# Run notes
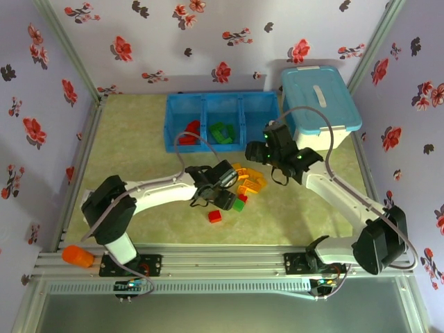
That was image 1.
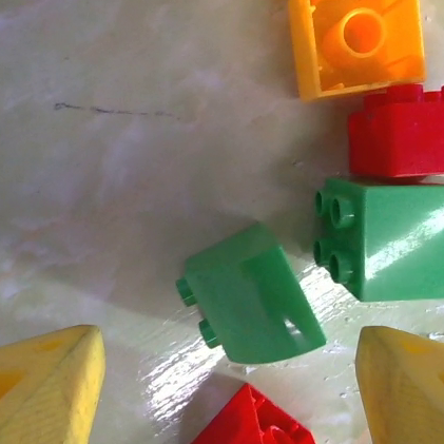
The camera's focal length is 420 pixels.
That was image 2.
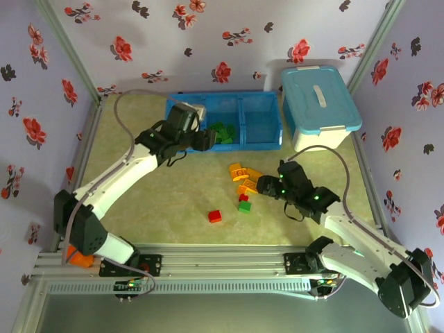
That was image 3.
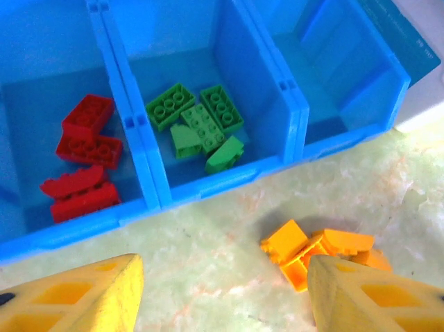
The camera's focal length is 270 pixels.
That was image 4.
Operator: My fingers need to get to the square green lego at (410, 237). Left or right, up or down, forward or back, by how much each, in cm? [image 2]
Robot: 4.8 cm right, 0.8 cm up and 2.2 cm forward.
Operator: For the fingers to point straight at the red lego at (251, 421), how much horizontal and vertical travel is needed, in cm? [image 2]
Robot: 0.7 cm right and 5.1 cm down.
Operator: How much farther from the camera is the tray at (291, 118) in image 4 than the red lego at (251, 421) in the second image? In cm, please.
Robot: 14.1 cm.
